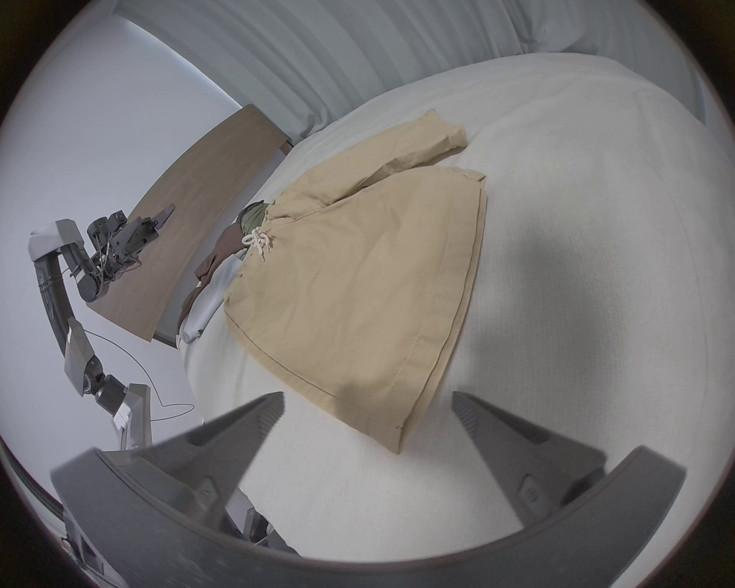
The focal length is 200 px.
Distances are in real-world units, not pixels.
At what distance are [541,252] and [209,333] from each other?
22.73 inches

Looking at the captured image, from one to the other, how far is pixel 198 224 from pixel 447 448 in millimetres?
1230

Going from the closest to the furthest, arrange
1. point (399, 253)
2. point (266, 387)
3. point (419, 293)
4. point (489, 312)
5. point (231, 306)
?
point (489, 312)
point (419, 293)
point (399, 253)
point (266, 387)
point (231, 306)

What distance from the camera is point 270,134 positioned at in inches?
40.75

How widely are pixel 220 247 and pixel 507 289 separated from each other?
73.2 centimetres

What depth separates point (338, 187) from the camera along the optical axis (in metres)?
0.26

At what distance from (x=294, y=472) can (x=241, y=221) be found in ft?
2.21

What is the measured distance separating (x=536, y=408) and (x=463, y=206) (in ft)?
0.49

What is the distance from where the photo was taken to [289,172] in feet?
2.34

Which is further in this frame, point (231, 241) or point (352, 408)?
point (231, 241)

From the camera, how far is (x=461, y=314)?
0.400 ft

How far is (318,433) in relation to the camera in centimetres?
14.2

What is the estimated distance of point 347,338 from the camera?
0.17 meters

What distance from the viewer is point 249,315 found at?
283mm

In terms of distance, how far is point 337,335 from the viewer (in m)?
0.18

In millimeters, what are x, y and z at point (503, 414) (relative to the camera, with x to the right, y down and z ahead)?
(53, 46, 60)

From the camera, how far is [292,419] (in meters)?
0.16

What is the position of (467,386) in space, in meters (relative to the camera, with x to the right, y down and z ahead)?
(0.060, 0.054, 0.103)

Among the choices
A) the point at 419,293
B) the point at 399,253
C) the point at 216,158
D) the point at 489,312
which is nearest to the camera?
the point at 489,312

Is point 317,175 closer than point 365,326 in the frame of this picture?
No

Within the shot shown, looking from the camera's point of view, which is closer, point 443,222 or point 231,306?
point 443,222

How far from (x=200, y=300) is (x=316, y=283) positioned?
460 mm

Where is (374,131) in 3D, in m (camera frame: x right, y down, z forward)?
(0.020, -0.416, 0.418)
